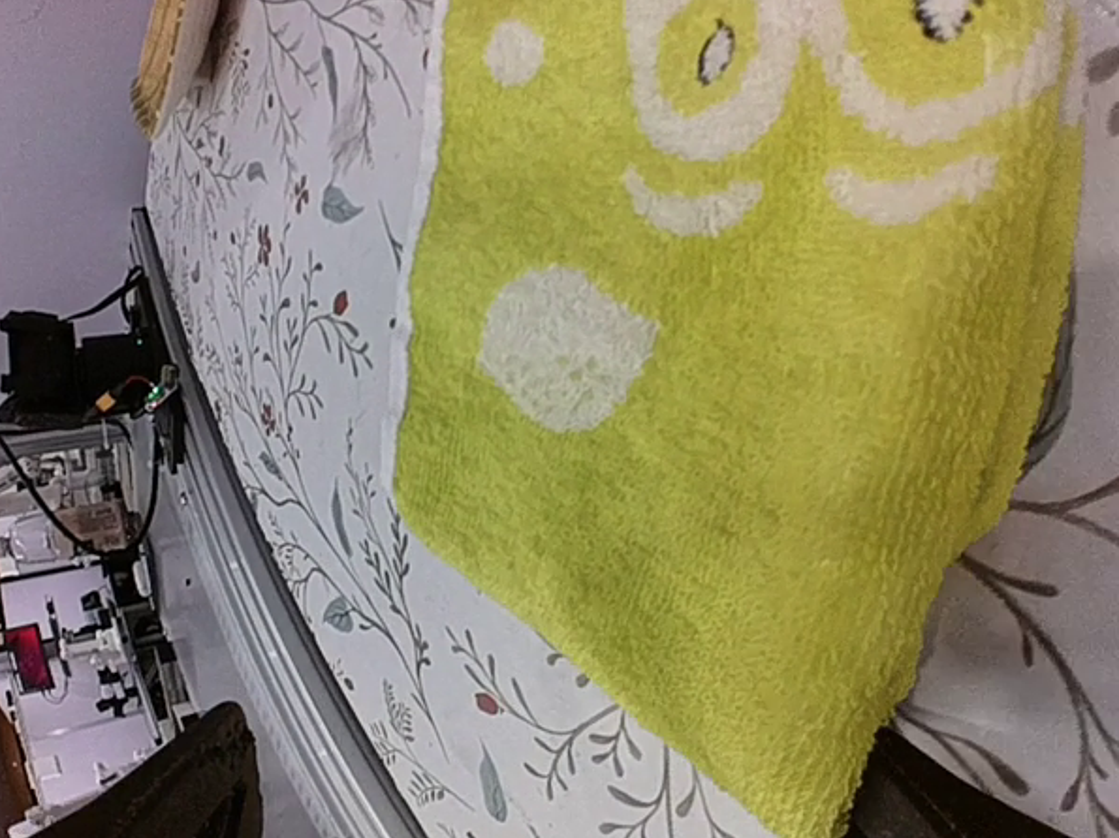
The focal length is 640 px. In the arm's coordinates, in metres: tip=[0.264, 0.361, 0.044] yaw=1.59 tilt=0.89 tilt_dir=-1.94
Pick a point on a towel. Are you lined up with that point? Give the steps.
Towel: pixel (732, 312)
Going straight down, the gripper lands at: (671, 658)
Gap right in the image ~ 0.020 m
Gap up in the image ~ 0.067 m
Image right, in the arm's axes = (cos(yaw), sin(yaw)) = (cos(1.59), sin(1.59)) = (-0.019, 1.000)
Image up, in the arm's axes = (-sin(yaw), cos(yaw)) = (-1.000, -0.019)
Move = gap right * image right + gap up * image up = 0.020 * (-0.019, 1.000) + 0.067 * (-1.000, -0.019) = (-0.067, 0.019) m
Goal = tip + move = (0.264, 0.361) + (-0.067, 0.019) = (0.197, 0.380) m
Distance to move = sqrt((-0.067)**2 + 0.019**2) = 0.070 m
Lined up (within 0.02 m)? 0.070 >= 0.02, so no
